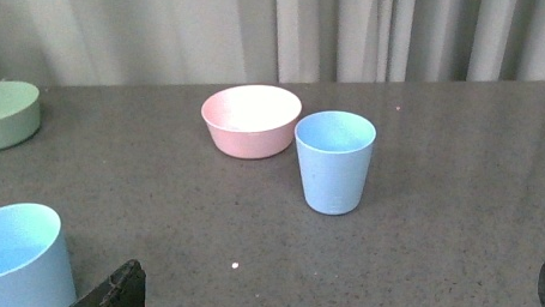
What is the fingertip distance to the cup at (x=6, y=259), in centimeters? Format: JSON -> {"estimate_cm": 36.2}
